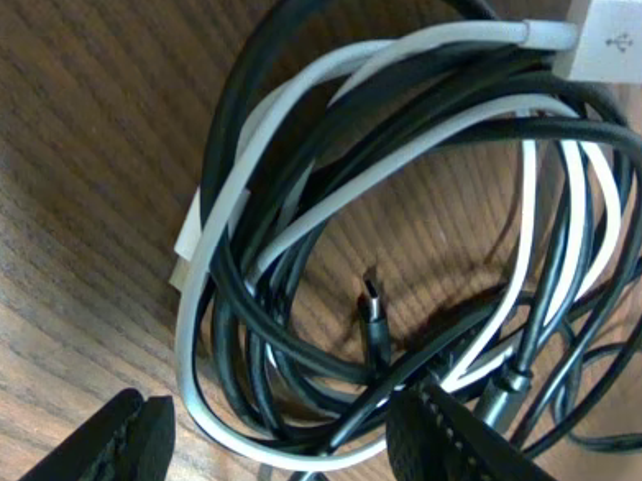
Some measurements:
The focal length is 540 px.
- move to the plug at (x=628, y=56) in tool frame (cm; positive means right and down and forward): +6.4, -5.8, +2.8
